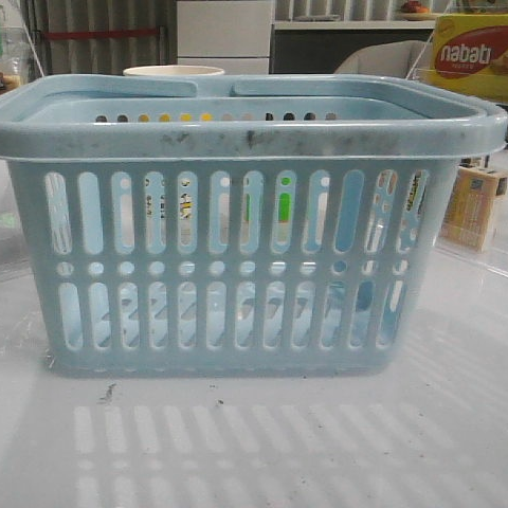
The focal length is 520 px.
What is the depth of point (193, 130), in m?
0.268
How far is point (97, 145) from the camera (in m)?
0.270
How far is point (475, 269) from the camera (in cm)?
51.8
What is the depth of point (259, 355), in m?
0.356
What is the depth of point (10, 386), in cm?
36.1
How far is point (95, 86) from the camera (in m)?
0.471
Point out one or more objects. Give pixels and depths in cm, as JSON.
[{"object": "yellow Nabati wafer box", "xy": [486, 54], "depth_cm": 58.3}, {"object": "yellow paper popcorn cup", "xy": [163, 69], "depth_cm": 68.0}, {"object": "beige armchair", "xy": [405, 58], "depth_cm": 162.9}, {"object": "small yellow snack box", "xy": [466, 219], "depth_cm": 54.3}]
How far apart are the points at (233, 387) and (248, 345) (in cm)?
3.3
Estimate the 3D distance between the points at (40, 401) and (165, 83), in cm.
29.2
